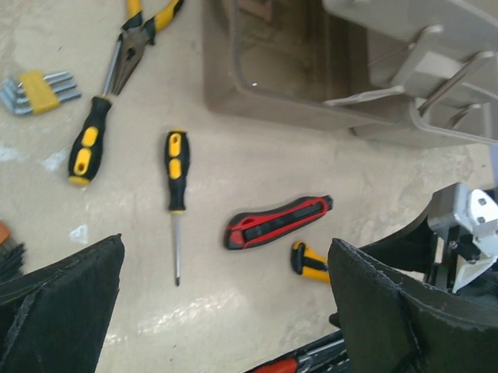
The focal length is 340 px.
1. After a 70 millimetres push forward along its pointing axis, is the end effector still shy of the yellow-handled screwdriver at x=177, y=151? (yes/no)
yes
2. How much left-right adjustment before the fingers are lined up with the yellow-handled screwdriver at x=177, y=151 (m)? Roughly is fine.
left by 0.06 metres
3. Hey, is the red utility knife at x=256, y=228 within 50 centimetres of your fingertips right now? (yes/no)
yes
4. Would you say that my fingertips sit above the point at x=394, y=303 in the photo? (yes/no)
yes
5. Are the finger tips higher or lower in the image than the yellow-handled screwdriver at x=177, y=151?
lower
